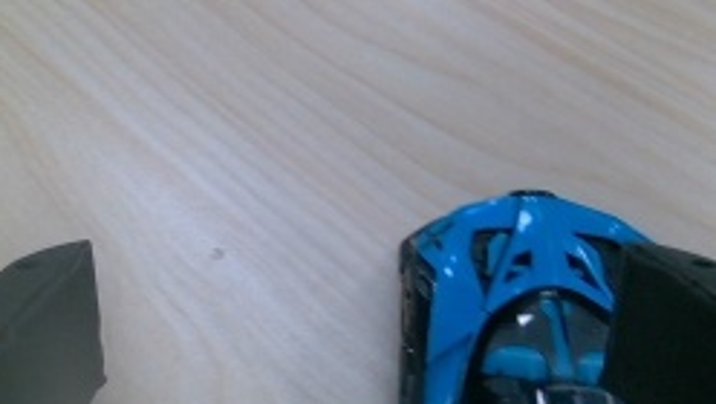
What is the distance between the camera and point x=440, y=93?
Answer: approx. 8.1 in
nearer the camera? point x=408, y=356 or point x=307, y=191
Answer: point x=408, y=356
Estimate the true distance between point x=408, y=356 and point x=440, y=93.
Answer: approx. 3.6 in
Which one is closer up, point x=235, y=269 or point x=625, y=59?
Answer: point x=235, y=269
